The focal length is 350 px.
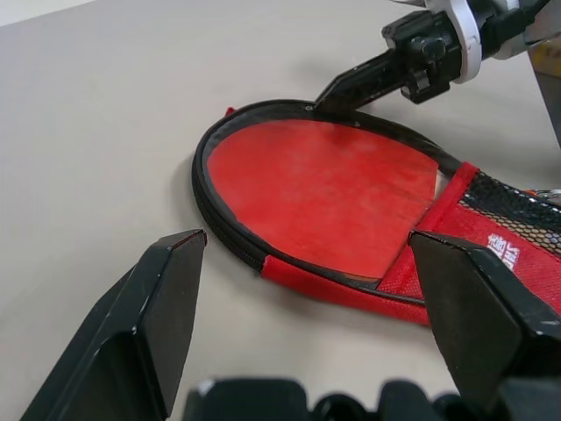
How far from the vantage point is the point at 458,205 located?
215 mm

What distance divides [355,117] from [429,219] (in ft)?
0.370

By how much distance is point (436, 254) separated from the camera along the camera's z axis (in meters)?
0.090

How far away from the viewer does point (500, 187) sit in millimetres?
226

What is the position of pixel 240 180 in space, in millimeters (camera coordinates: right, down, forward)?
(-25, -20, 215)

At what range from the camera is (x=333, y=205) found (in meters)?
0.211

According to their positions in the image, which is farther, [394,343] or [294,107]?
[294,107]

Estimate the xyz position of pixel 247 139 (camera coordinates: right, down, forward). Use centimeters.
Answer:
(-2.4, -5.3, 24.9)

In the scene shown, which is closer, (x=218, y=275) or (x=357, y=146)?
(x=218, y=275)

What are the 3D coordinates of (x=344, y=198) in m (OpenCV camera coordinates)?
(0.040, -0.009, 0.218)

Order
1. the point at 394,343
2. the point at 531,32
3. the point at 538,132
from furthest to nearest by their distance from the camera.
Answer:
the point at 538,132 > the point at 531,32 > the point at 394,343

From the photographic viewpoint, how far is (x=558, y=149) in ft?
1.022

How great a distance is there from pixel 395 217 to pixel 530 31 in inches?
6.27

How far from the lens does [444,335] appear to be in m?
0.083

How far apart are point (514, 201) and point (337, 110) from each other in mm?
141

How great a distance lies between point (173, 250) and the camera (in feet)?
0.257

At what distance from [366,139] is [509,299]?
0.708 feet

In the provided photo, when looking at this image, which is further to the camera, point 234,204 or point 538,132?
point 538,132

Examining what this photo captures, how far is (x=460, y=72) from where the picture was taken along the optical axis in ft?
0.790

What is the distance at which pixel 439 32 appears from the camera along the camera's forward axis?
22.7cm

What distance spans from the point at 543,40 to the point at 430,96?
7.7cm

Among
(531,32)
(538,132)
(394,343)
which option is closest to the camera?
(394,343)

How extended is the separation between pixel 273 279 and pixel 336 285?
0.100ft
